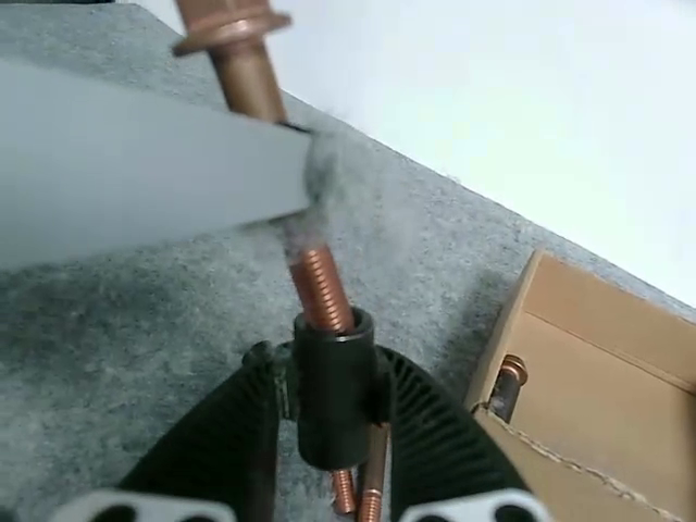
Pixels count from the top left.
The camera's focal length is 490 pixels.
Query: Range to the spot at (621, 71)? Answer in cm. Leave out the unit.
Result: 37.9
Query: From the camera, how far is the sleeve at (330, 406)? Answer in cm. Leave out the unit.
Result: 10.7
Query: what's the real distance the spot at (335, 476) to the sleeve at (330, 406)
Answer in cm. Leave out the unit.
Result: 11.9
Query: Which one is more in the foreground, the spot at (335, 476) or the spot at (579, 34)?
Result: spot at (335, 476)
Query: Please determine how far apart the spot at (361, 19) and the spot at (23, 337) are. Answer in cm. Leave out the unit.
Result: 40.2
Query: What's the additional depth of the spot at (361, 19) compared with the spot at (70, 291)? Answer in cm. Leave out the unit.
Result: 22.2
